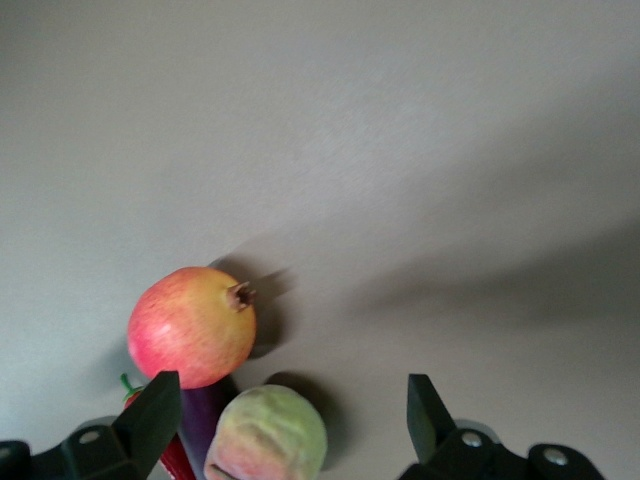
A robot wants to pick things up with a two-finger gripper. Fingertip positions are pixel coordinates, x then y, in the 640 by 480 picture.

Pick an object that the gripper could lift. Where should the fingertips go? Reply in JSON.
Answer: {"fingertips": [[147, 278], [240, 378]]}

